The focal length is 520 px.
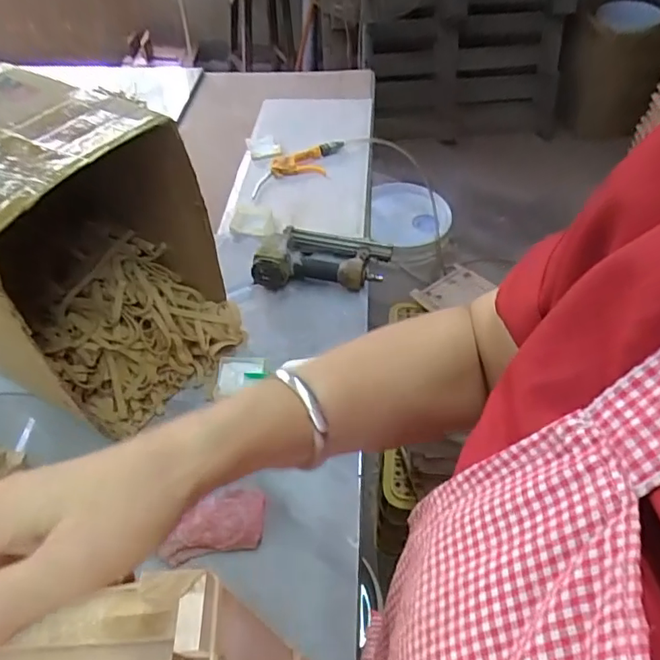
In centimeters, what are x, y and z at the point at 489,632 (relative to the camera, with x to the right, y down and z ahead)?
(5.0, 9.4, 16.4)

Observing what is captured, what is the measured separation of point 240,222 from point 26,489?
887mm

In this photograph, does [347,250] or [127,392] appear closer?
[127,392]

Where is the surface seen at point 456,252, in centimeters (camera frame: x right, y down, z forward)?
(47.7, -29.2, 196.8)

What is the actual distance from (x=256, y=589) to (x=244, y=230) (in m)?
0.678

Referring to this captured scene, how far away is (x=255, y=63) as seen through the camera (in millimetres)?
2584

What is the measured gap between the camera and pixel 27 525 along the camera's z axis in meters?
0.217

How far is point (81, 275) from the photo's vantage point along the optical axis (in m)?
0.769

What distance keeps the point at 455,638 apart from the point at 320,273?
30.85 inches

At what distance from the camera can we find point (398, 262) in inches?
57.08

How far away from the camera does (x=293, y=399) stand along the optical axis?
286 mm

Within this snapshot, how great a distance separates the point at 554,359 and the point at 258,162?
43.22 inches

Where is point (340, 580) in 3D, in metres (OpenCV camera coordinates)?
(0.013, 0.302, 0.633)

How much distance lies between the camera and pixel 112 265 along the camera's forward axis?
0.769 metres

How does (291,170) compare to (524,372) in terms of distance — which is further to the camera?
(291,170)

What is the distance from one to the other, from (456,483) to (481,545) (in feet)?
0.104

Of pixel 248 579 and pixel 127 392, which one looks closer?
pixel 248 579

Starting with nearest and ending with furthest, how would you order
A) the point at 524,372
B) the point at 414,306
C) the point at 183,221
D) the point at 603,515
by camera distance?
the point at 603,515 → the point at 524,372 → the point at 183,221 → the point at 414,306

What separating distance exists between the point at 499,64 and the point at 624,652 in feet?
9.250

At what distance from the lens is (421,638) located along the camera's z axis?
18.3 cm

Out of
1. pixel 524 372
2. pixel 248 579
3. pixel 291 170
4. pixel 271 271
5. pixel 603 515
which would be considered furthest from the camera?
pixel 291 170

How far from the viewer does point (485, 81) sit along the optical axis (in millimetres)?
2447

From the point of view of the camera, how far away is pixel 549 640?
145mm
